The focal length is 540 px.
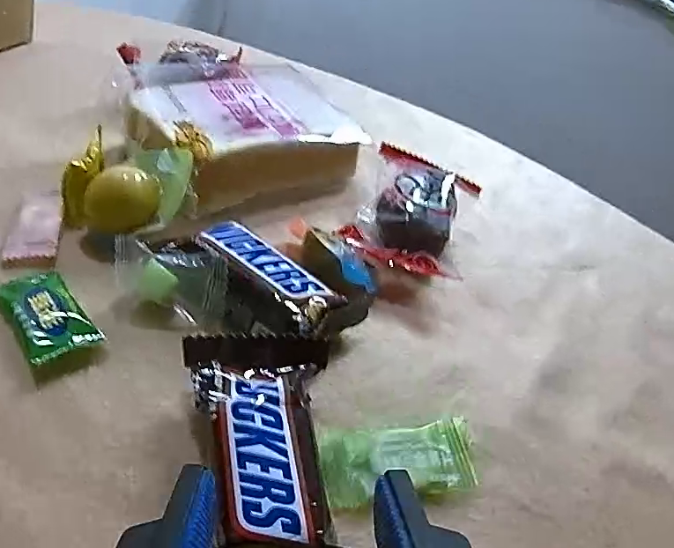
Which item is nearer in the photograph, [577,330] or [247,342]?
[247,342]

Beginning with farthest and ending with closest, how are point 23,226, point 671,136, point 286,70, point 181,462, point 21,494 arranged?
point 671,136 → point 286,70 → point 23,226 → point 181,462 → point 21,494

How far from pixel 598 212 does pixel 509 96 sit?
17.79 inches

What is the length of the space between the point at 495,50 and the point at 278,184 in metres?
0.609

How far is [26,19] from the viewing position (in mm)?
356

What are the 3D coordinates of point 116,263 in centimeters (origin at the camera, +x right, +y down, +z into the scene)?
(-8.1, -0.5, 19.0)

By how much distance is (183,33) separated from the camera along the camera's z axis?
433mm

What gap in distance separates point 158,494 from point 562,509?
12.7 centimetres

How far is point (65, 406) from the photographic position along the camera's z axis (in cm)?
14.0

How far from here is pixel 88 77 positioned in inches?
12.79

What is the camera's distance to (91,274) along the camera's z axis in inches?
7.24

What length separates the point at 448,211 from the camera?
0.761 feet

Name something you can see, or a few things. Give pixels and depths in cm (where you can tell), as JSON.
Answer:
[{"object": "pale green sachet", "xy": [396, 463]}, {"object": "tan table cover", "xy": [595, 336], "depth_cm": 23.6}, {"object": "green candy", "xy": [46, 318], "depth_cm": 15.5}, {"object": "wrapped sandwich cake", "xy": [247, 133], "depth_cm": 23.0}]

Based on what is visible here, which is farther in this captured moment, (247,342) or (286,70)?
(286,70)

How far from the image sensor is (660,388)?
0.221 meters

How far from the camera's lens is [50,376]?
146mm

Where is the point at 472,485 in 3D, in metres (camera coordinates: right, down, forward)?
(0.043, 0.064, 0.155)

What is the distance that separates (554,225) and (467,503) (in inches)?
8.32
